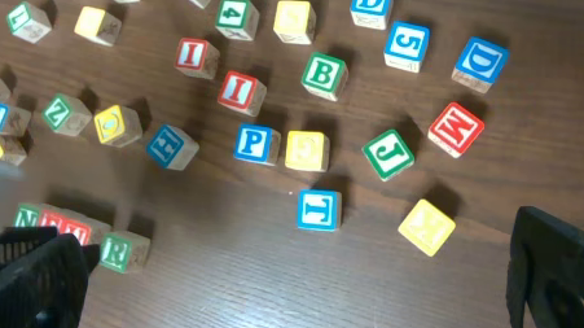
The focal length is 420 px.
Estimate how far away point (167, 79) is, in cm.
43.3
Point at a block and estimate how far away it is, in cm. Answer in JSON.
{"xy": [456, 130], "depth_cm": 31.5}
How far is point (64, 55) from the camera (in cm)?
48.0
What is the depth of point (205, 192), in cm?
39.3
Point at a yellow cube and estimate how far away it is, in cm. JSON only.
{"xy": [426, 227], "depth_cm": 30.6}
